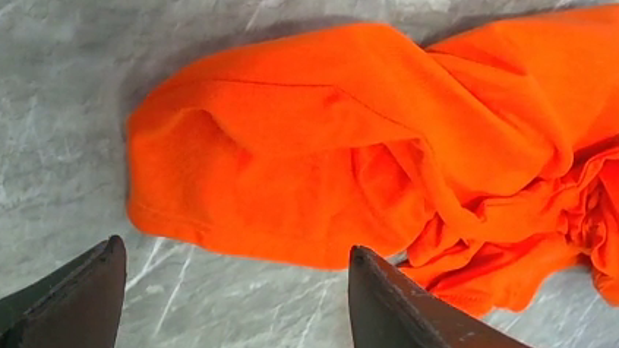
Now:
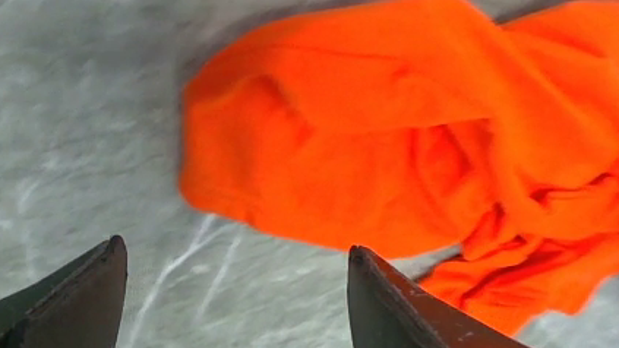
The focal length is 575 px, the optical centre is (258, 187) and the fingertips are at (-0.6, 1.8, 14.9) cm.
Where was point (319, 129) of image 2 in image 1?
[259, 153]
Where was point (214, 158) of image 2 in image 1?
[159, 185]
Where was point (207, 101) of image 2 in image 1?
[149, 132]
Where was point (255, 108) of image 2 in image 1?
[196, 137]
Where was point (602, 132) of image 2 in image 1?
[528, 142]
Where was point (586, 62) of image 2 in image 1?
[507, 79]
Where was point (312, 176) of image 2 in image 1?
[256, 196]
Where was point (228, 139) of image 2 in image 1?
[171, 166]
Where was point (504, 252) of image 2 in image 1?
[447, 256]
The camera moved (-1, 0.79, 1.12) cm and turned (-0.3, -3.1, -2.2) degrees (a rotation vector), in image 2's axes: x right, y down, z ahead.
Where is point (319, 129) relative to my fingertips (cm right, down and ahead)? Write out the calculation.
Same point in image 1: (259, 153)
Lens distortion: small
Without the rotation = (259, 153) rotated by (0.3, 3.1, 2.2) degrees = (292, 151)
Disparity in x = 292 - 319 = -27 px
Pixels from centre = 292 - 258 = 34 px
Depth = (focal length * move right - pixels from centre * move ahead) / disparity = (575 * (-1) - 34 * 1.12) / (-27) = (-575 - 38.08) / (-27) = -613.08 / (-27) = 22.7 cm
Right of the camera = (x - centre x) * depth / focal length = (319 - 258) * 22.7 / 575 = 2.4 cm
Down from the camera = (y - centre y) * depth / focal length = (129 - 187) * 22.7 / 575 = -2.3 cm
From the fingertips = (right, down, depth) - fingertips = (2.4, -2.3, 22.7) - (-0.6, 1.8, 14.9) = (3.0, -4.1, 7.8) cm
Between the fingers? no
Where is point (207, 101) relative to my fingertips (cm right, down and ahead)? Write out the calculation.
Same point in image 1: (149, 132)
Lens distortion: small
Without the rotation = (149, 132) rotated by (0.3, 3.1, 2.2) degrees = (183, 126)
Disparity in y = 126 - 101 = 25 px
Pixels from centre = 126 - 187 = -61 px
Depth = (focal length * move down - pixels from centre * move ahead) / disparity = (575 * 0.79 - (-61) * 1.12) / 25 = (454.25 - (-68.32)) / 25 = 522.57 / 25 = 20.9 cm
Right of the camera = (x - centre x) * depth / focal length = (207 - 258) * 20.9 / 575 = -1.9 cm
Down from the camera = (y - centre y) * depth / focal length = (101 - 187) * 20.9 / 575 = -3.1 cm
From the fingertips = (right, down, depth) - fingertips = (-1.9, -3.1, 20.9) - (-0.6, 1.8, 14.9) = (-1.3, -4.9, 6.0) cm
Between the fingers? no
